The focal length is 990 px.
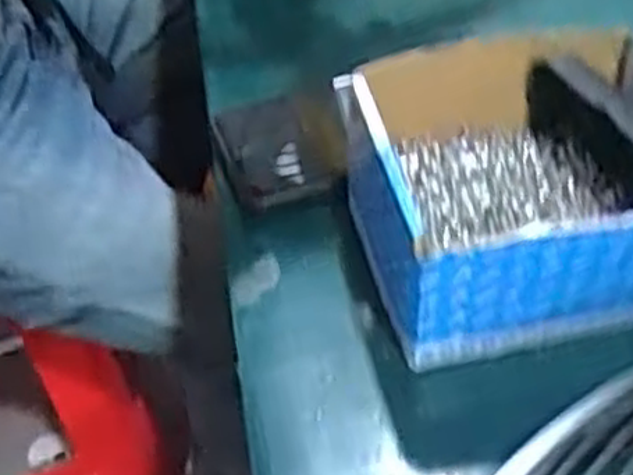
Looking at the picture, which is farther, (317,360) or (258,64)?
(258,64)

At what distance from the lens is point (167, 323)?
2.463 ft

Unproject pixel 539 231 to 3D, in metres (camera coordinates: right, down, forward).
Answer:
(0.076, -0.002, 0.340)

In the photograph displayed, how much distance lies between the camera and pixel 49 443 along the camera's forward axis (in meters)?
1.280

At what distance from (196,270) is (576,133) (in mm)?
362

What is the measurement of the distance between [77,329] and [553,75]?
1.541ft

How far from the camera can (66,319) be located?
772 mm

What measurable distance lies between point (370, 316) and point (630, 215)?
0.118 meters

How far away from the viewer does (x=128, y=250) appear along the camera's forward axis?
0.749 metres

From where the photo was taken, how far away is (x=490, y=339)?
38.6 centimetres

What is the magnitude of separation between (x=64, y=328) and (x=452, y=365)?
46.0 cm

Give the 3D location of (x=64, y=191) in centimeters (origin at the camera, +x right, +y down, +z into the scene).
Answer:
(-19.1, -3.5, 74.8)

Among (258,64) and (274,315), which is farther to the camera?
(258,64)

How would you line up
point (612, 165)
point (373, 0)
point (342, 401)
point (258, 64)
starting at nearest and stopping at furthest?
point (342, 401), point (612, 165), point (258, 64), point (373, 0)

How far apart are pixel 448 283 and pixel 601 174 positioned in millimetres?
118

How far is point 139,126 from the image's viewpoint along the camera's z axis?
1.021 m

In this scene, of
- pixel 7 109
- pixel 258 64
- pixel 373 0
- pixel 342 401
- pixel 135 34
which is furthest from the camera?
pixel 135 34

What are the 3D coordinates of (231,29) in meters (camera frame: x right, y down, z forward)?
(-0.047, -0.114, 0.543)

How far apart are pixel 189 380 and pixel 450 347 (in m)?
0.448

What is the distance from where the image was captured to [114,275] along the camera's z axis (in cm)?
74.0

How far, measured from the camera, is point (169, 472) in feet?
4.210

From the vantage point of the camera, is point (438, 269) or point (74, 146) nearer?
point (438, 269)

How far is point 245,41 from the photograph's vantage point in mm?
544
